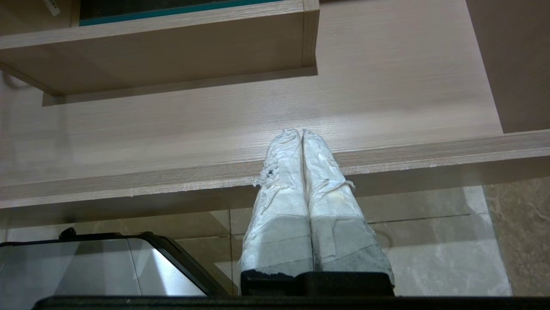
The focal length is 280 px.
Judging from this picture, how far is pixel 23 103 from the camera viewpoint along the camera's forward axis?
44.3cm

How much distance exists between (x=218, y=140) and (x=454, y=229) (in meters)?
0.546

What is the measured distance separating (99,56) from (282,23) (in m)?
0.253

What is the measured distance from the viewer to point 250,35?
1.171 ft

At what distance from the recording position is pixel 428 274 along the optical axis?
589 mm

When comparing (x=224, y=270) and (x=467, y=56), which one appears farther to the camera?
(x=224, y=270)

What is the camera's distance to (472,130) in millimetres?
405

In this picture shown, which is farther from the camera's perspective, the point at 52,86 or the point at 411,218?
the point at 411,218

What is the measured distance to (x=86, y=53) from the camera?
36.6 centimetres

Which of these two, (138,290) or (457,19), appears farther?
(457,19)

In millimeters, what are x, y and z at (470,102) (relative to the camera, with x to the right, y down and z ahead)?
(289, -80, 411)

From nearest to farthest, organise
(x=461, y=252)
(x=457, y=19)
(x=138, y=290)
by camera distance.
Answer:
(x=138, y=290), (x=457, y=19), (x=461, y=252)

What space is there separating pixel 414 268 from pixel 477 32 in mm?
462

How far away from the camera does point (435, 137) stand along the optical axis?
406 mm

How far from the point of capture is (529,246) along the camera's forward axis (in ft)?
1.794

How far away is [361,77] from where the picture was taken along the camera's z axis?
1.389 ft

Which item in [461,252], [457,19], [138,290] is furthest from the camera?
[461,252]

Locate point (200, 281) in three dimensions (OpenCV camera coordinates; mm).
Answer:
(-110, 183, 404)

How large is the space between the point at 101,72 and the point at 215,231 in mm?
389

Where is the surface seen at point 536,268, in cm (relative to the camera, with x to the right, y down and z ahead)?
(52.3, 22.6, 55.5)

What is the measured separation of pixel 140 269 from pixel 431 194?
59.4cm

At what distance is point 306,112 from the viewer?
41.7 centimetres

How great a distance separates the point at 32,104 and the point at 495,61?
0.710 meters
